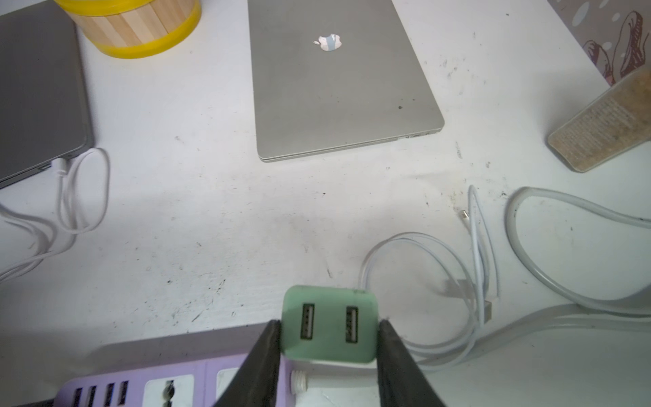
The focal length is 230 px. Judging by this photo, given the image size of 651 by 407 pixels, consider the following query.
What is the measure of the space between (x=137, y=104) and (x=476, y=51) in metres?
0.466

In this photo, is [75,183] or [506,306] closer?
[506,306]

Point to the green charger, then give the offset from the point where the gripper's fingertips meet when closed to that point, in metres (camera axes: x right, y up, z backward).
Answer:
[329, 299], offset (0.001, 0.012, -0.001)

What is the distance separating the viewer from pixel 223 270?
0.714 ft

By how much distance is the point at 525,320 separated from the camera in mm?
197

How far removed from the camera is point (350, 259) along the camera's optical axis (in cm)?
21.9

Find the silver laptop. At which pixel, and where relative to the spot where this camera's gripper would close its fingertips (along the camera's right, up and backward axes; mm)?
[338,88], offset (16, 183, -190)

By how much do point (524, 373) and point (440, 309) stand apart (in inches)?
2.91

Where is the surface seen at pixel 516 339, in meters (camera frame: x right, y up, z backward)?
(0.162, -0.109, -0.193)

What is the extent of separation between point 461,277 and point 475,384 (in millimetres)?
77

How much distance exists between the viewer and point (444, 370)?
186 mm

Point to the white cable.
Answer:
(487, 309)

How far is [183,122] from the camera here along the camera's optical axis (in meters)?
0.284

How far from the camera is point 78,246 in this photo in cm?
22.7

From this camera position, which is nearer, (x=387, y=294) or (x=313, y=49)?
(x=387, y=294)

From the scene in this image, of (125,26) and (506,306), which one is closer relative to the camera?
(506,306)

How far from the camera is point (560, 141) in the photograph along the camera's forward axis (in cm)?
24.8

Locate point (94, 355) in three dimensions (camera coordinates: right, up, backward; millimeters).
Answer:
(-197, -121, -193)

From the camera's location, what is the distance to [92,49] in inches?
13.19

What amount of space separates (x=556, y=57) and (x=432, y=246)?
32.7 cm
